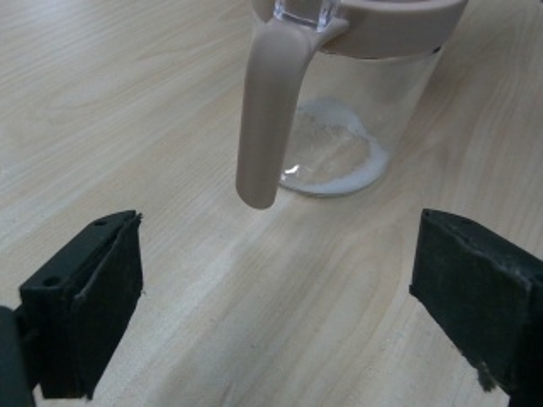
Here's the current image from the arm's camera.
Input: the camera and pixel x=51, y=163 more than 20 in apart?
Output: No.
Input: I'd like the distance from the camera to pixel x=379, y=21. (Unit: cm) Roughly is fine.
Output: Roughly 11 cm.
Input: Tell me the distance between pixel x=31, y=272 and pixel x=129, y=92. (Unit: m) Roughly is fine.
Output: It's about 0.13 m.
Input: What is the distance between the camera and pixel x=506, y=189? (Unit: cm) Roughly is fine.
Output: Roughly 20 cm from the viewpoint.
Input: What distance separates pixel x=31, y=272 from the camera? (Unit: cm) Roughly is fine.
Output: The depth is 14 cm.
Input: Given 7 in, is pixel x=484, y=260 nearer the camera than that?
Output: Yes.
